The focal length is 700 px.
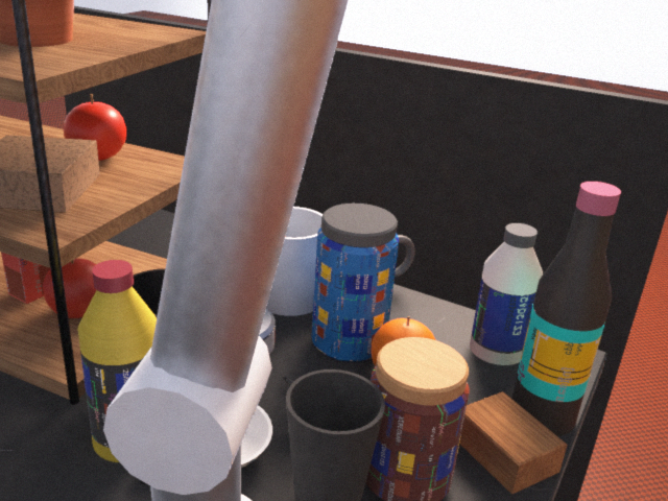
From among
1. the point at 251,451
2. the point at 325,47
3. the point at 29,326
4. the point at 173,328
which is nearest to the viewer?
the point at 325,47

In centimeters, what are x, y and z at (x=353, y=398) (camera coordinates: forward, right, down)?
(54.1, 1.5, 11.4)

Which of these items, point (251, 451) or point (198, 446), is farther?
point (251, 451)

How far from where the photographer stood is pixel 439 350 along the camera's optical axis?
0.549m

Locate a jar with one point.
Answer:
(418, 420)

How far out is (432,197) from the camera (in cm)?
117.5

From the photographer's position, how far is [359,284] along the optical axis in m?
0.676

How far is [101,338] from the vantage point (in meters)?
0.525

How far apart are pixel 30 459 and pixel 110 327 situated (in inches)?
6.01

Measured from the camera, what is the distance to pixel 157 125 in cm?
141.8

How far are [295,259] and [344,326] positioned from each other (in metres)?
0.106

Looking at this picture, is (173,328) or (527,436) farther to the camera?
(527,436)

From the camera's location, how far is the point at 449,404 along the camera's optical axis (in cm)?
51.6

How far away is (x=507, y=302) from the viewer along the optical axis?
70.5 centimetres

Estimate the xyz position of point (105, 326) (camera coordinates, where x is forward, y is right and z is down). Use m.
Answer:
(0.524, -0.174, 0.058)

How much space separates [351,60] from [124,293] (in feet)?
2.417

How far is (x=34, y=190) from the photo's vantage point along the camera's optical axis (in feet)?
2.055

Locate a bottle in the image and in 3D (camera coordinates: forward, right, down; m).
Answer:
[506,297], at (0.703, 0.171, 0.047)

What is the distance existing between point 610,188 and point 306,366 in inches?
13.10
